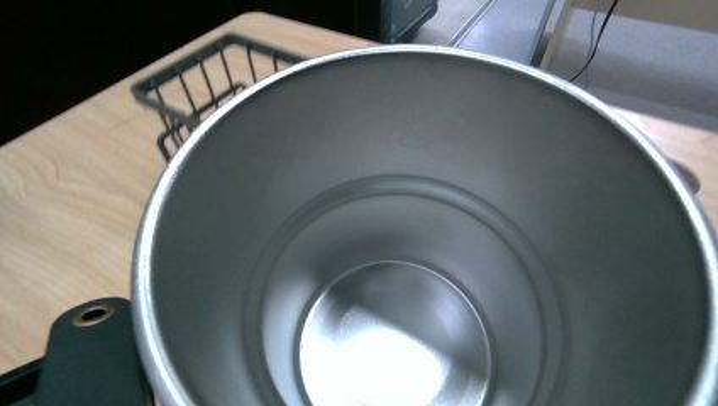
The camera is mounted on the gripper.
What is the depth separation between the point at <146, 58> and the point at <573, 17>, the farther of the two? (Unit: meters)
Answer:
Roughly 0.83 metres.
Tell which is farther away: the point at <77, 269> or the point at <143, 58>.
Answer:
The point at <143, 58>.
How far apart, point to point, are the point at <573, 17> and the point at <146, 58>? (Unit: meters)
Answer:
Roughly 1.95 metres.
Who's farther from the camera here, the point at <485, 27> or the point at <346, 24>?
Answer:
The point at <485, 27>.
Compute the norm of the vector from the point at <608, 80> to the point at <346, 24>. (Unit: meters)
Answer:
Roughly 1.11 metres.
